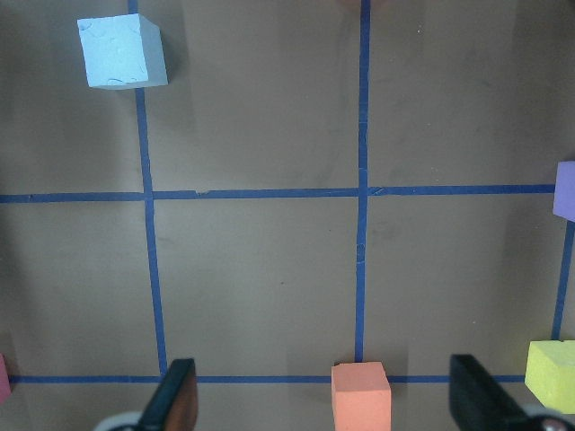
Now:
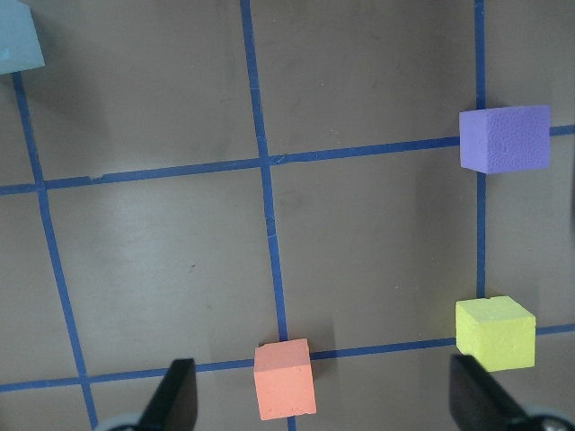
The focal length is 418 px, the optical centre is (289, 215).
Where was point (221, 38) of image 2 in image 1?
[337, 72]
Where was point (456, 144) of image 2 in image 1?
[551, 191]
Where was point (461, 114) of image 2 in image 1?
[560, 164]
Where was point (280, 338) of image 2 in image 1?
[356, 360]
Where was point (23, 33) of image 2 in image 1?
[156, 54]
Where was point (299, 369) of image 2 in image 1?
[380, 393]
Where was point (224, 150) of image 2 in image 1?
[325, 177]
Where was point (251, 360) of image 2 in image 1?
[324, 377]
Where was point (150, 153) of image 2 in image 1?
[255, 175]
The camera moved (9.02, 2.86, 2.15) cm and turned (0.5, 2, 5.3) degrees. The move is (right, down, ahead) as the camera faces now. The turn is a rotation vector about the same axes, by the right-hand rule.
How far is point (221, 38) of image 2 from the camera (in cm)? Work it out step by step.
In image 1: (337, 72)
Lens distortion: small
With the camera's turn undone = (337, 72) rotated by (-0.5, -2, -5.3) degrees = (309, 73)
Disparity in x = 309 - 221 = 88 px
Pixels from centre = 309 - 289 = 20 px
Depth = (focal length × move right - pixels from centre × move ahead) / disparity = (418 × 9.02 - 20 × 2.15) / 88 = (3770.36 - 43) / 88 = 3727.36 / 88 = 42.4 cm
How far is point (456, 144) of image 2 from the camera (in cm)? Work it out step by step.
In image 1: (551, 191)
Lens distortion: small
With the camera's turn undone = (551, 191) rotated by (-0.5, -2, -5.3) degrees = (528, 172)
Disparity in x = 528 - 456 = 72 px
Pixels from centre = 528 - 289 = 239 px
Depth = (focal length × move right - pixels from centre × move ahead) / disparity = (418 × 9.02 - 239 × 2.15) / 72 = (3770.36 - 513.85) / 72 = 3256.51 / 72 = 45.2 cm
